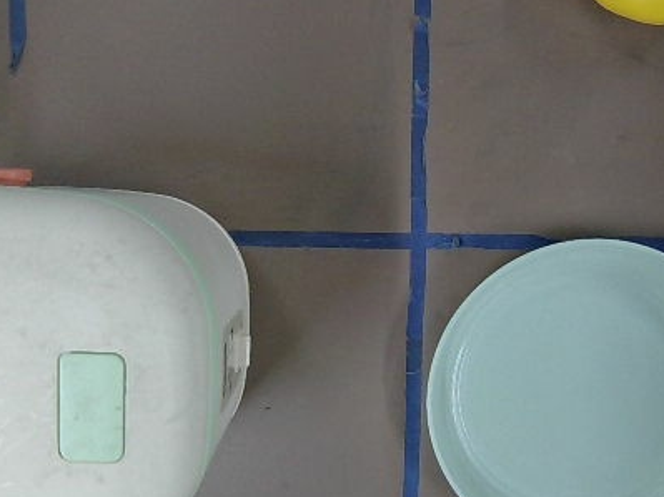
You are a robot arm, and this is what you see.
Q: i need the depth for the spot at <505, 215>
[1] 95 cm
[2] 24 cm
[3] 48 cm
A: 3
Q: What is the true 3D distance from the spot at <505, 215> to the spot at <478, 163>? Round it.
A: 4 cm.
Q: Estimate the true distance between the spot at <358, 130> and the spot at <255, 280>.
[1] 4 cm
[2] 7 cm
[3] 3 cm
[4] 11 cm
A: 4
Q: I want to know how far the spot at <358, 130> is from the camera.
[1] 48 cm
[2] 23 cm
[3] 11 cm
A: 1
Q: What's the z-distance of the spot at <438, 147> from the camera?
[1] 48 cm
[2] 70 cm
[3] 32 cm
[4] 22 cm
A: 1
